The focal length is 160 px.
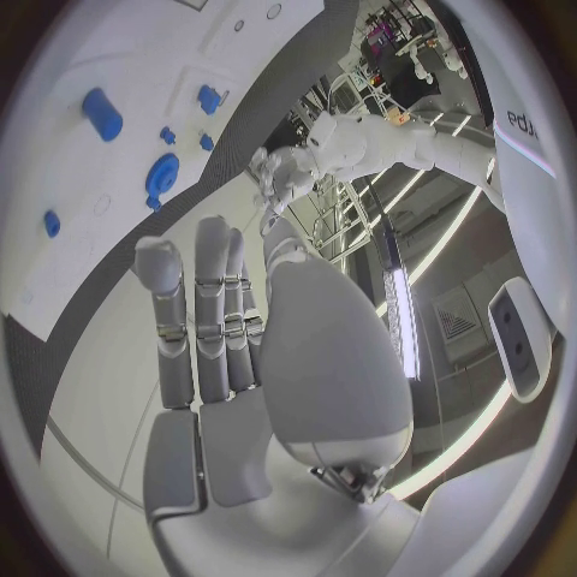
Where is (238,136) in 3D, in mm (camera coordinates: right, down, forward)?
(-121, -323, 351)

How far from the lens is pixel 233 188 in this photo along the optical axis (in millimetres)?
1080

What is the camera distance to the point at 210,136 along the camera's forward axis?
0.780ft

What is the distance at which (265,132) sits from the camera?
1.634ft

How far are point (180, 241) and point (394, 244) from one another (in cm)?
112.4

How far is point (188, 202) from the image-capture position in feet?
1.272

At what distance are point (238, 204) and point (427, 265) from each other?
1987 millimetres

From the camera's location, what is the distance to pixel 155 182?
170 mm

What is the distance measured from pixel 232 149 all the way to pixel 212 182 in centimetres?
11.1

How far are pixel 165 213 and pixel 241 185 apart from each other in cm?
95.2

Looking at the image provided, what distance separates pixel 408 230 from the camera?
9.407ft

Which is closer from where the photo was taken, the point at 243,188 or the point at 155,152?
the point at 155,152

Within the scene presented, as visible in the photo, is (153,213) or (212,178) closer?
(153,213)

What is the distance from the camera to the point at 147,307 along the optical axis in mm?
656

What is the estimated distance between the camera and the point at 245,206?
1.147 m

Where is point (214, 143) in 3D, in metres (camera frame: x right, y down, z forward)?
(-0.147, -0.245, 0.274)

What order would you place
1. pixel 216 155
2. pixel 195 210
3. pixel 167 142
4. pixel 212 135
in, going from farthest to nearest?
pixel 195 210 > pixel 216 155 > pixel 212 135 > pixel 167 142

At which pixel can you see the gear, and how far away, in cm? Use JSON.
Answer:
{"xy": [162, 177], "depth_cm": 17.5}
